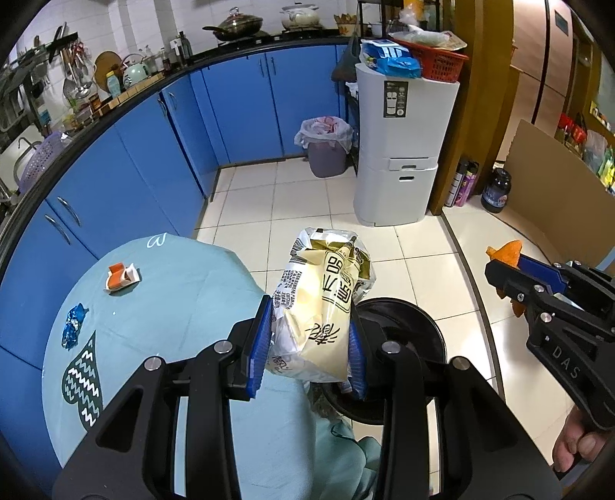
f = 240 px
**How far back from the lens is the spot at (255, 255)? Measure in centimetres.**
106.1cm

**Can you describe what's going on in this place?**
Black robot arms are at work in a kitchen with blue cabinets, a dark countertop and pale floor tiles. Two of the grippers hold a crumpled wrapper over a black bin, while another arm on the right grips something orange. A table with a light blue-green cover has a couple of small crumpled wrappers on it.

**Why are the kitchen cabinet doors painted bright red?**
The cabinet doors are actually blue, not red.

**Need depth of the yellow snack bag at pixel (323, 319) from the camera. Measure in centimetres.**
9.2cm

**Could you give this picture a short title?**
Robot Arms Tidying a Kitchen

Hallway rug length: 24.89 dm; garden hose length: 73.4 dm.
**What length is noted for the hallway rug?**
24.89 dm

